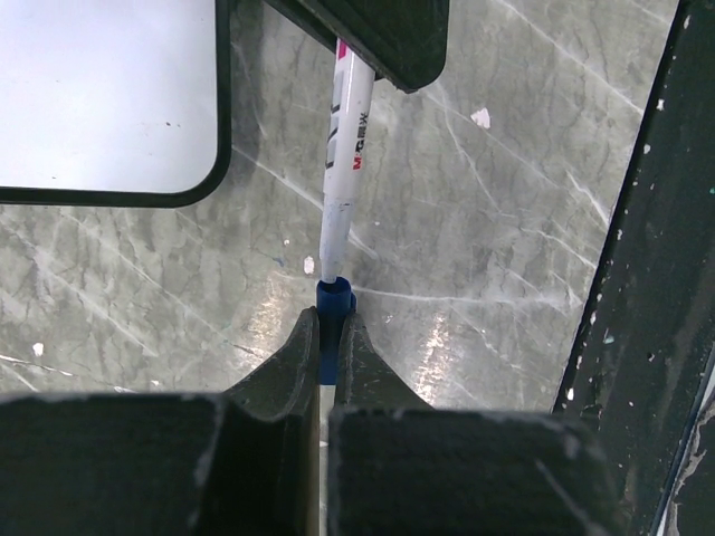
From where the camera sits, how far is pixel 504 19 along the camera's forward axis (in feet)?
0.654

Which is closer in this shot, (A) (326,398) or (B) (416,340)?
(A) (326,398)

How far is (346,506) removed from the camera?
30 mm

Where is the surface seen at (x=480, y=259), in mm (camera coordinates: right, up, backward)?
(59, 5, -208)

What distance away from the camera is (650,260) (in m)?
0.205

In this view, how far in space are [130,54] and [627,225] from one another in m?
0.224

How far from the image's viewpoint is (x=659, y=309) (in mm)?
206

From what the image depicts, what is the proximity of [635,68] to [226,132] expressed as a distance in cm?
18.7

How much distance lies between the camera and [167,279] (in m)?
0.212

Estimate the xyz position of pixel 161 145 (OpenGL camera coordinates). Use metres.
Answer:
(-0.075, 0.049, -0.168)

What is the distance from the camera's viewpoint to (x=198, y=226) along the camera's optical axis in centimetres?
21.0

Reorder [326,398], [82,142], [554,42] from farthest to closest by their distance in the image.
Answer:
[554,42]
[82,142]
[326,398]

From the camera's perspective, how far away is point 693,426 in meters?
0.209

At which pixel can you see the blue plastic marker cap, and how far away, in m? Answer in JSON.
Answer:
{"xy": [333, 297], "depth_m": 0.135}

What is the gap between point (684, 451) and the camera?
8.25 inches

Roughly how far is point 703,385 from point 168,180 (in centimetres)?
25.9

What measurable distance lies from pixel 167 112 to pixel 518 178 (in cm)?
15.5
